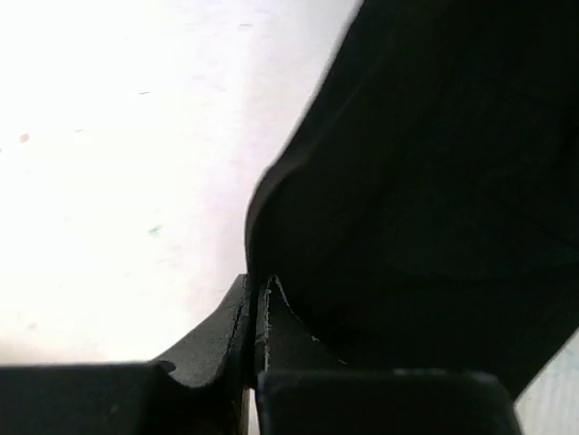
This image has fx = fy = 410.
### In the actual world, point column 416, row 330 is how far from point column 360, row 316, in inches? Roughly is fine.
Best guess: 1 in.

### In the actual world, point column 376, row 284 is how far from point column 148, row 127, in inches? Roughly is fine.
Best guess: 6 in.

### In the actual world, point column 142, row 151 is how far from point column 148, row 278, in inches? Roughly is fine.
Best guess: 3 in.

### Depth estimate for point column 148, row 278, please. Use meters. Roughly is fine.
It's roughly 0.25 m from the lens.

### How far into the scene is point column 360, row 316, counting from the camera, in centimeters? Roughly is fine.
It's about 20 cm away.

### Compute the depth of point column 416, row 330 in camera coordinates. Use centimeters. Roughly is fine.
19 cm from the camera.

